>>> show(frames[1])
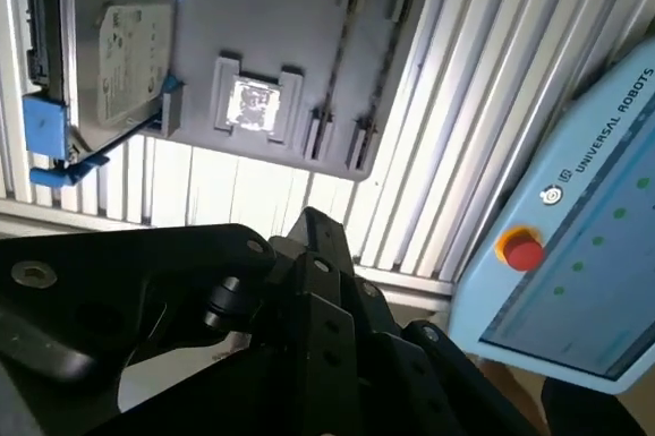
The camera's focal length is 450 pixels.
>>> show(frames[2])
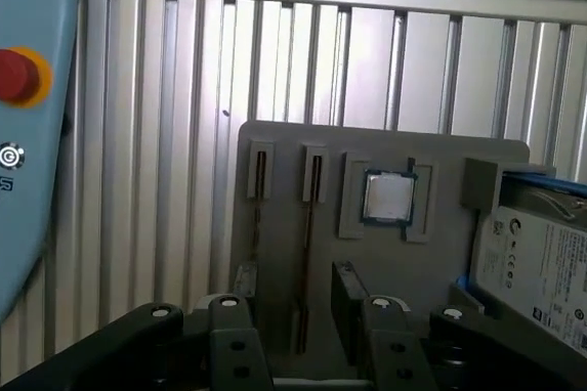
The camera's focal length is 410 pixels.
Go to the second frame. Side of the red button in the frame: left.
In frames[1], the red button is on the right.
